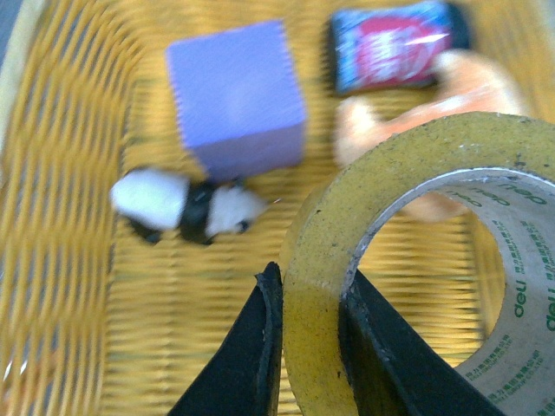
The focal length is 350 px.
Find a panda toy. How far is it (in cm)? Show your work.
Location: (159, 201)
Endpoints: (111, 199), (254, 220)
Size in the image = √((254 − 111)² + (220 − 199)²) = 145 px
Actual size ≈ 7.3 cm
Depth = focal length × actual size / size in the image = 350 × 7.3 / 145 = 17.6 cm
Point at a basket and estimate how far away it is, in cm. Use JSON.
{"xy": [114, 320], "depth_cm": 19.1}
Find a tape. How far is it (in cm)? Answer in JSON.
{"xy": [488, 160], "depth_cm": 8.8}
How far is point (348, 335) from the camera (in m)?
0.086
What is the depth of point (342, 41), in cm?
18.6
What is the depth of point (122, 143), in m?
0.217
